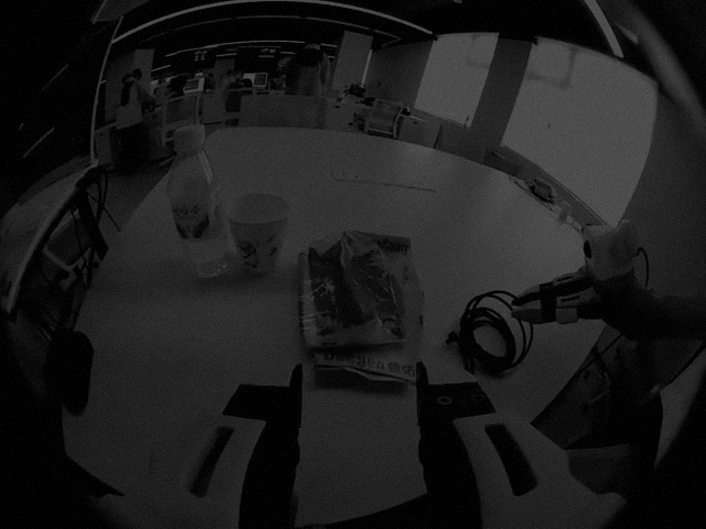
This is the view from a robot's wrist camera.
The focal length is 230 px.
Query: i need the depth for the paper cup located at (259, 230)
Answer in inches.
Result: 8.6in
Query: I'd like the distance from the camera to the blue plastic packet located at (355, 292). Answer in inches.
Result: 8.9in
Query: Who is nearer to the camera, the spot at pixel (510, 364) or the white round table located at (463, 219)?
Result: The spot at pixel (510, 364)
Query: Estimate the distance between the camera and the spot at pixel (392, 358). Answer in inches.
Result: 8.5in
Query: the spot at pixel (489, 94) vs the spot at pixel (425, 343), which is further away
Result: The spot at pixel (489, 94)
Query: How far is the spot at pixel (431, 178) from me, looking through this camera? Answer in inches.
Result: 27.5in
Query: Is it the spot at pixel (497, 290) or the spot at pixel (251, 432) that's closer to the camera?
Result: The spot at pixel (251, 432)
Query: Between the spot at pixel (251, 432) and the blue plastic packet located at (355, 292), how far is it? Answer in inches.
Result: 7.0in
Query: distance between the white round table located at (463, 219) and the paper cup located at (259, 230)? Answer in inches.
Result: 18.3in
